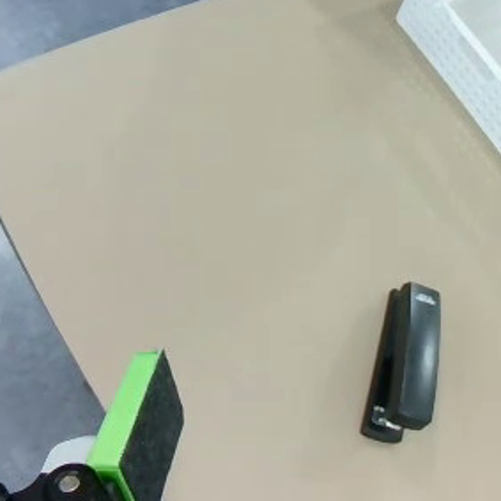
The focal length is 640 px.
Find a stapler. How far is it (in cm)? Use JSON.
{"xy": [406, 360], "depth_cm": 43.4}
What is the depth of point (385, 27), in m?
0.64
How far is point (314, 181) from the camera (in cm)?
53.6
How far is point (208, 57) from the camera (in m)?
0.56
